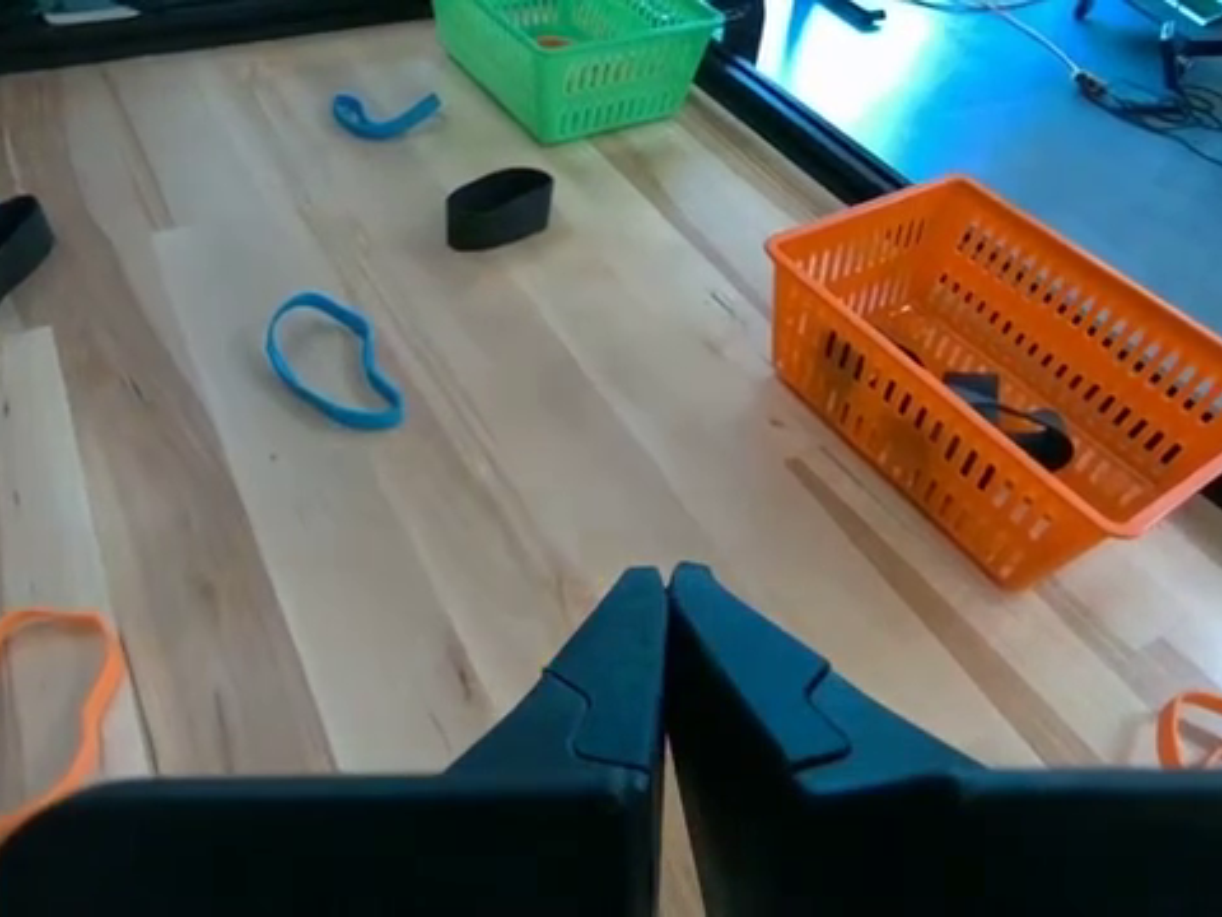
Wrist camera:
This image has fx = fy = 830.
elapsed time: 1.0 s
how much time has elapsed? 1.0 s has elapsed.
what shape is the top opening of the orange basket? it's roughly rectangular.
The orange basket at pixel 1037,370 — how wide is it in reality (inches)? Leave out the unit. 6.0
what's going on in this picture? a dark two-fingered gripper is over a wooden table with blue, black and orange bands scattered on it, plus a green basket and an orange one.
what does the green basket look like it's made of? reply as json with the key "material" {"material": "plastic"}
